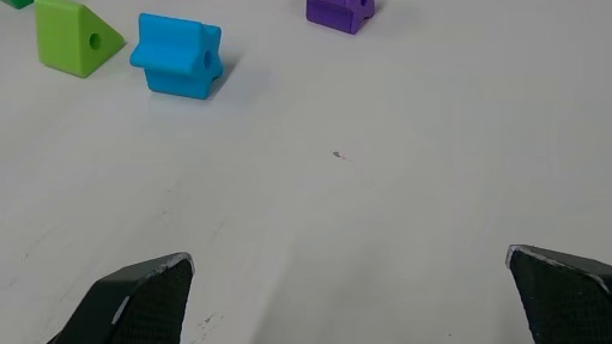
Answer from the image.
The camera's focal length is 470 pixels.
What's the minimum gripper opening that fits around the blue block in millimeters? Leave out the unit. -> 37
